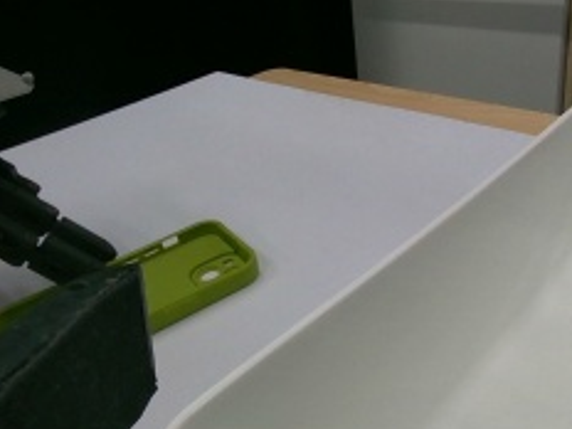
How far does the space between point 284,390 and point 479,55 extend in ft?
5.326

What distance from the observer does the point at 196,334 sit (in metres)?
0.301

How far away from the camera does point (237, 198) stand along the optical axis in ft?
1.426

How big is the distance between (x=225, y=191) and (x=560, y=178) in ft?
0.899

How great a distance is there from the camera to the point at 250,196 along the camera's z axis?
43.4 centimetres

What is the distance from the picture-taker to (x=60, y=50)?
113.2cm

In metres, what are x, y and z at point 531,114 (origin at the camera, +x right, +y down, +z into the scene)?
(0.246, -0.101, 0.515)

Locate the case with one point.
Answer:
(191, 274)

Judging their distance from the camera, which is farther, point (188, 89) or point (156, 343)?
point (188, 89)

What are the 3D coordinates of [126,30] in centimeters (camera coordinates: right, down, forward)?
(-32.8, -38.5, 120.8)

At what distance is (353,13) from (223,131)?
1.429 meters

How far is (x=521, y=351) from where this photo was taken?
236 mm

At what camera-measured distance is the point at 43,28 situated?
3.627ft

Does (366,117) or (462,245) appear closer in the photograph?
(462,245)

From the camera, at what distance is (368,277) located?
6.34 inches

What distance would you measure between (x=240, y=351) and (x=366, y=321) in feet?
0.428

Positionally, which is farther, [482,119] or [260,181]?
[482,119]

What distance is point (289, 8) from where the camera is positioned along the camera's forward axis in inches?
58.63
